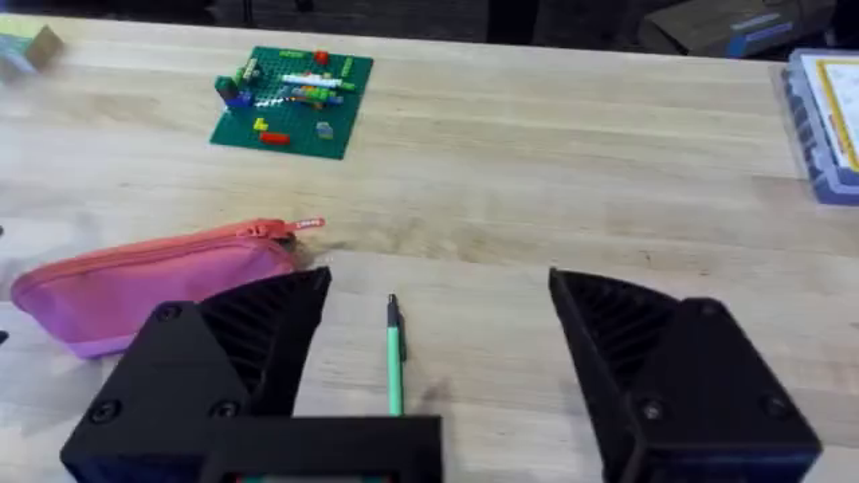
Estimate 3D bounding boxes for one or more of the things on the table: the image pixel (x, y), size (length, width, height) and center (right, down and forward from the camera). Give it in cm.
pink zipper pouch: [94, 303], [24.8, 5.3, 9.7], [-21.4, 4.0, 44.4] cm

